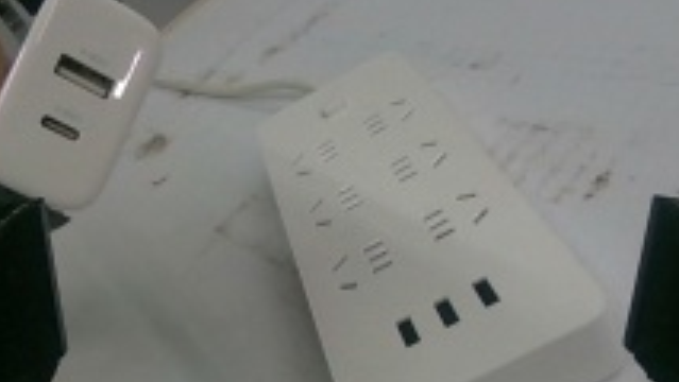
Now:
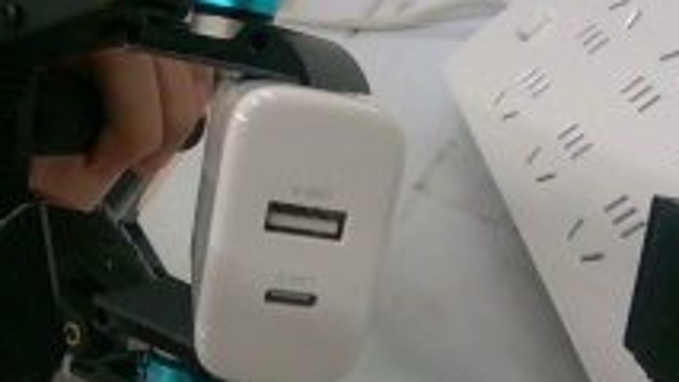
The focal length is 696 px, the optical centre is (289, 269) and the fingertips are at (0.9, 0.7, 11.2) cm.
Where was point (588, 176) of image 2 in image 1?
[355, 225]
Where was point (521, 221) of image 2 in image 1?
[299, 257]
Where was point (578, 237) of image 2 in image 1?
[341, 270]
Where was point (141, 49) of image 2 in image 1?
out of view
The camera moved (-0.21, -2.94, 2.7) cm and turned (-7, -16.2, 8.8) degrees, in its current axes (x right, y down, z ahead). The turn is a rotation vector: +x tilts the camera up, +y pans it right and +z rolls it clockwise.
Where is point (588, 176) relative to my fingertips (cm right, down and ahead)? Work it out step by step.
In image 1: (355, 225)
Lens distortion: small
With the camera's turn undone = (355, 225) rotated by (7, 16.2, -8.8) degrees = (552, 106)
Parallax in y = 106 - 176 = -70 px
Pixels from centre = 106 - 269 = -163 px
Depth = (focal length * move down - pixels from centre * move ahead) / parallax = (696 * (-2.94) - (-163) * 2.7) / (-70) = (-2046.24 - (-440.1)) / (-70) = -1606.14 / (-70) = 22.9 cm
Right of the camera = (x - centre x) * depth / focal length = (588 - 289) * 22.9 / 696 = 9.8 cm
Down from the camera = (y - centre y) * depth / focal length = (176 - 269) * 22.9 / 696 = -3.1 cm
From the fingertips = (right, down, depth) - fingertips = (9.8, -3.1, 22.9) - (0.9, 0.7, 11.2) = (8.9, -3.8, 11.7) cm
Is that point where the fingertips would close? no
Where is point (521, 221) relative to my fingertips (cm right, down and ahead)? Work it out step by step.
In image 1: (299, 257)
Lens distortion: small
With the camera's turn undone = (299, 257) rotated by (7, 16.2, -8.8) degrees = (494, 151)
Parallax in y = 151 - 221 = -70 px
Pixels from centre = 151 - 269 = -118 px
Depth = (focal length * move down - pixels from centre * move ahead) / parallax = (696 * (-2.94) - (-118) * 2.7) / (-70) = (-2046.24 - (-318.6)) / (-70) = -1727.64 / (-70) = 24.7 cm
Right of the camera = (x - centre x) * depth / focal length = (521 - 289) * 24.7 / 696 = 8.2 cm
Down from the camera = (y - centre y) * depth / focal length = (221 - 269) * 24.7 / 696 = -1.7 cm
From the fingertips = (right, down, depth) - fingertips = (8.2, -1.7, 24.7) - (0.9, 0.7, 11.2) = (7.3, -2.4, 13.5) cm
Is that point where the fingertips would close? no
